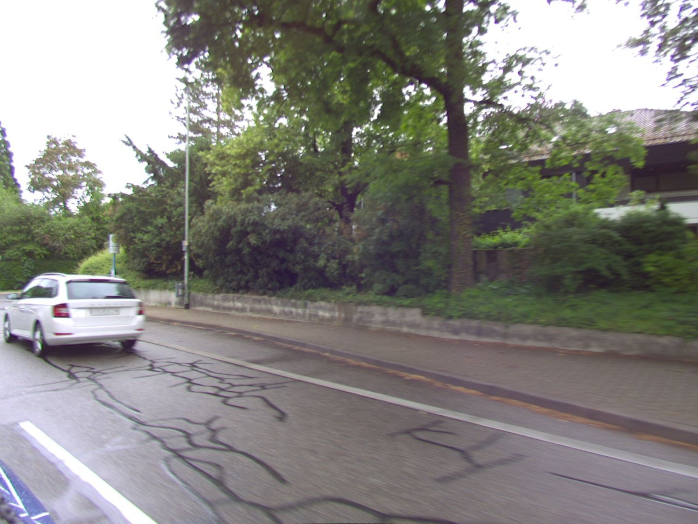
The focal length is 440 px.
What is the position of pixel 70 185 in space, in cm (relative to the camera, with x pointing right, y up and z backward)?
(-2263, 605, -3545)

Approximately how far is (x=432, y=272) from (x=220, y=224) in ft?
22.9

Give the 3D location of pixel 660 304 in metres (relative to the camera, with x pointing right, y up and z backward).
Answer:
(5.65, -0.74, -7.88)

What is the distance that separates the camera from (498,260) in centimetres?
1222

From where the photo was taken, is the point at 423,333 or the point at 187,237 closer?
the point at 423,333

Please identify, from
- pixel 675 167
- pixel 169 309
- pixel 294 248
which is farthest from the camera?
pixel 675 167

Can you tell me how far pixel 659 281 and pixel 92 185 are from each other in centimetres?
4109

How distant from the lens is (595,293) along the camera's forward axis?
8.88 metres

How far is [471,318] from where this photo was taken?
9.19 meters

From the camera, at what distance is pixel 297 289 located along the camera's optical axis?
13.4 metres

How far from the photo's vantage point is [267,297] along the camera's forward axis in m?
14.3

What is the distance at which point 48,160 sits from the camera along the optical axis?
35.9 meters

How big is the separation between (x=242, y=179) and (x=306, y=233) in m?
3.66

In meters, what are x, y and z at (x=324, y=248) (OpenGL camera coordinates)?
(-0.74, 0.41, -13.40)

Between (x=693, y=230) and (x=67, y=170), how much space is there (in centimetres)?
4218

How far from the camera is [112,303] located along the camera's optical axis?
21.9ft

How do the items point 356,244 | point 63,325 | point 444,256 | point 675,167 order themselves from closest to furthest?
point 63,325 → point 444,256 → point 356,244 → point 675,167

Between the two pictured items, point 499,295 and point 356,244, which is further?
point 356,244

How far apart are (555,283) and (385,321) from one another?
389 centimetres

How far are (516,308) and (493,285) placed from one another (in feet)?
6.78

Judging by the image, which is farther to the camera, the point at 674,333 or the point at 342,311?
the point at 342,311

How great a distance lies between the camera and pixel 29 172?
3590cm

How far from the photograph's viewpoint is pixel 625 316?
7725mm
